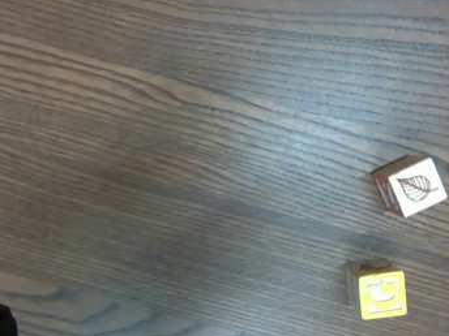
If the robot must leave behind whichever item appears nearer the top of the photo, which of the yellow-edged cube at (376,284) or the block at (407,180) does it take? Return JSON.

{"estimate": "the yellow-edged cube"}

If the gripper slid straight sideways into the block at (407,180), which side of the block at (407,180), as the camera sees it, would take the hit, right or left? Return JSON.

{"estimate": "left"}

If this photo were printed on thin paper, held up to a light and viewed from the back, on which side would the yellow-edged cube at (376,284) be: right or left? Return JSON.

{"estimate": "left"}

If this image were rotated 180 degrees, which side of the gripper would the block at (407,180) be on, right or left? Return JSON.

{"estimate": "left"}

